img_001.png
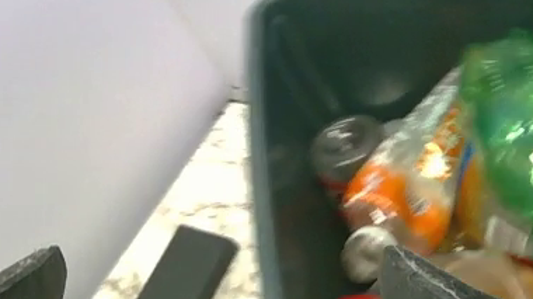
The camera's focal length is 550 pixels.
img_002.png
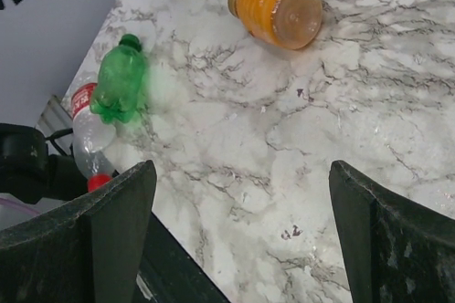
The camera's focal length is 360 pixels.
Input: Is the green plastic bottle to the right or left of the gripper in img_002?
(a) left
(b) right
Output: a
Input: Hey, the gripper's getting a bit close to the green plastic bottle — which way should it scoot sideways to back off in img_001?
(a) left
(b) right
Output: a
